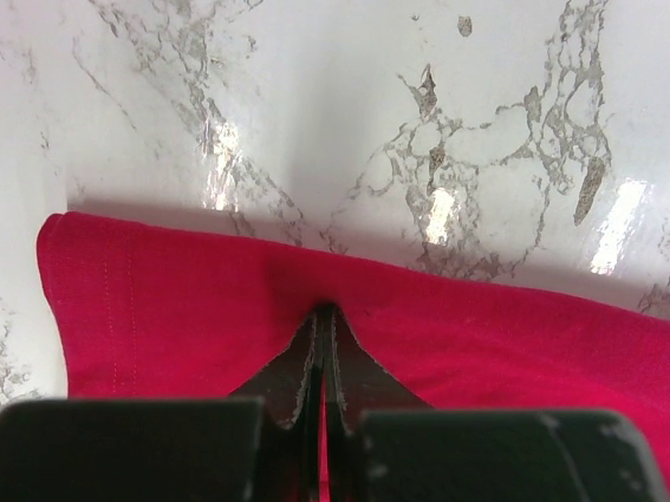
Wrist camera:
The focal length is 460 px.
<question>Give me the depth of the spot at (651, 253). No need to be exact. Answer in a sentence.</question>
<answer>The z-distance from the camera to the spot at (651, 253) is 15 centimetres.</answer>
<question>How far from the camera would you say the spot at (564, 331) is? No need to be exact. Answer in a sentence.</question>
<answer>The distance between the lens and the spot at (564, 331) is 15 centimetres.</answer>
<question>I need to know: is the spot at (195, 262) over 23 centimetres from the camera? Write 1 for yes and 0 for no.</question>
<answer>0</answer>
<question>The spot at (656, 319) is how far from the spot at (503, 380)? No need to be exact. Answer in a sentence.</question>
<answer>Measured point to point, the spot at (503, 380) and the spot at (656, 319) are 5 centimetres apart.</answer>
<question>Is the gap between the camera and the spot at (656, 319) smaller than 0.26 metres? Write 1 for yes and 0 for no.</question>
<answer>1</answer>
